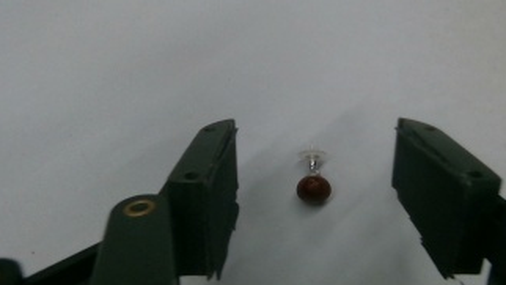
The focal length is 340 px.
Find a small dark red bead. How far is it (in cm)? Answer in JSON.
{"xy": [313, 188], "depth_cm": 11.6}
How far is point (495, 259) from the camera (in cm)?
6.7
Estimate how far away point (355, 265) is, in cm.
11.2
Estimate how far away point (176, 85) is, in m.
0.141
